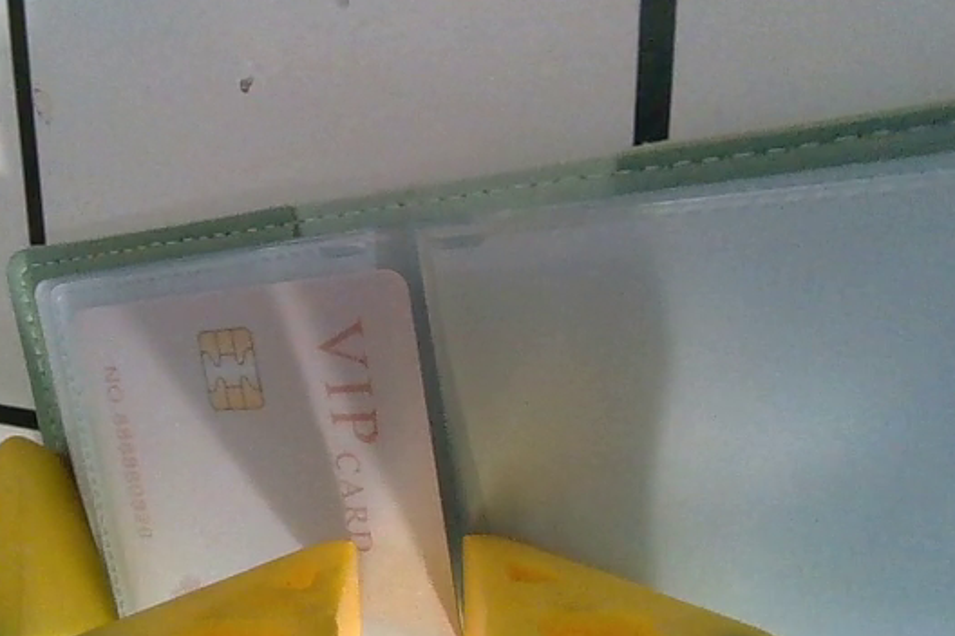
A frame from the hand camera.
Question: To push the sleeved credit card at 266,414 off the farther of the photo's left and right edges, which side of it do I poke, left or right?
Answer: Left

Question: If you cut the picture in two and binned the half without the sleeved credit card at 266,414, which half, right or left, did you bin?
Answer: Right

